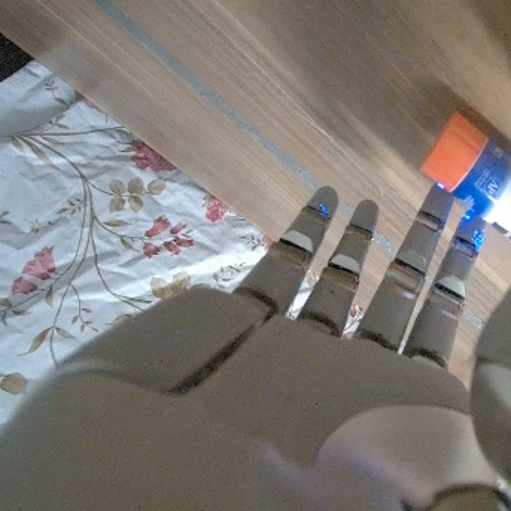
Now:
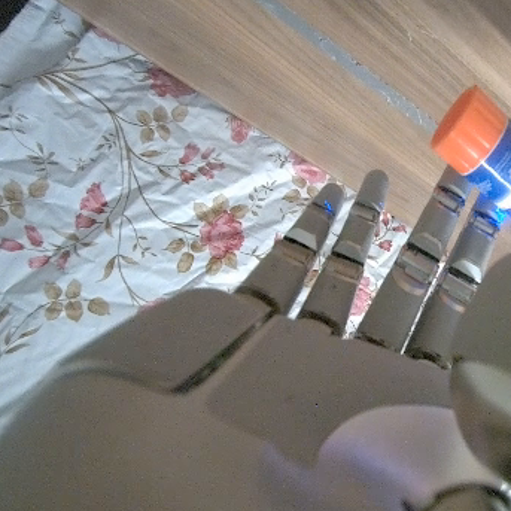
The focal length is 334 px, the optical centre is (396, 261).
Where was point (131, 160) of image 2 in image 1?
[94, 227]
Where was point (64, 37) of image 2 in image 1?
[52, 103]
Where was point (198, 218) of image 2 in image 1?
[154, 294]
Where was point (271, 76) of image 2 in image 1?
[252, 180]
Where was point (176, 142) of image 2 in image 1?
[146, 214]
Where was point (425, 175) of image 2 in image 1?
hidden
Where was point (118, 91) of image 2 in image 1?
[96, 159]
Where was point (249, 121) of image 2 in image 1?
[226, 203]
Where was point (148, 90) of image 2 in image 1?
[128, 161]
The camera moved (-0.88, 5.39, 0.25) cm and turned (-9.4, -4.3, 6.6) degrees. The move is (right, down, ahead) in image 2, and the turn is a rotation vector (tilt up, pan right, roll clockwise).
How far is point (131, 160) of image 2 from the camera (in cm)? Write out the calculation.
Same point in image 1: (94, 227)
Lens distortion: small, but non-square pixels can throw off triangulation
Estimated depth ≈ 42.3 cm
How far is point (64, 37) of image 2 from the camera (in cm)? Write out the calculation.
Same point in image 1: (52, 103)
Lens distortion: small, but non-square pixels can throw off triangulation
Estimated depth ≈ 40.3 cm
